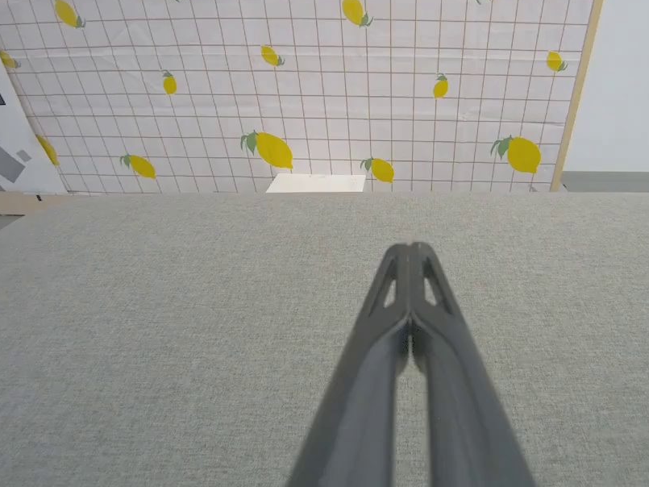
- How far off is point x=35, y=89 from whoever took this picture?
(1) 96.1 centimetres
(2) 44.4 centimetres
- 1
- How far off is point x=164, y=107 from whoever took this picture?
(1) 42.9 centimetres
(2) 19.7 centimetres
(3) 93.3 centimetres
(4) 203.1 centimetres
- 3
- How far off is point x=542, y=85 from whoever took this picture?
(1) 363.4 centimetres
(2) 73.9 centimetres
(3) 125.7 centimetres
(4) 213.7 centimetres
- 2
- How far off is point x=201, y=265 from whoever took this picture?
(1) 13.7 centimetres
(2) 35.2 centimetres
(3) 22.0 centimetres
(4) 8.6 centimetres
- 2
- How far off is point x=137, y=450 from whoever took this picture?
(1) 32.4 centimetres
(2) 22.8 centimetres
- 2
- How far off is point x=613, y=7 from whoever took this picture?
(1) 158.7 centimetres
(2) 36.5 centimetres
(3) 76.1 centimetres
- 3
